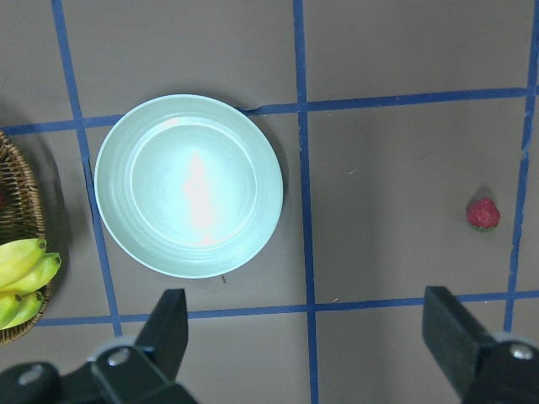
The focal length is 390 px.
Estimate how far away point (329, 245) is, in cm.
45.2
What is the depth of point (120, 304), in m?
0.473
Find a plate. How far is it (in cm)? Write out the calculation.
Position in the image: (188, 178)
Edge pixels: (95, 186), (282, 186)
Span in the image = 282 − 95 = 187 px
Real span ≈ 19.6 cm
Depth = focal length × real span / span in the image = 390 × 19.6 / 187 = 40.9 cm
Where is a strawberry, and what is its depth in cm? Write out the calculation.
Position in the image: (483, 214)
Edge pixels: (475, 202), (490, 228)
Span in the image = √((490 − 475)² + (228 − 202)²) = 30 px
Real span ≈ 3.2 cm
Depth = focal length × real span / span in the image = 390 × 3.2 / 30 = 41.6 cm
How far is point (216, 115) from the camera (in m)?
0.401
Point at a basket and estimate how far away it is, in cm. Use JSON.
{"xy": [21, 216], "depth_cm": 43.6}
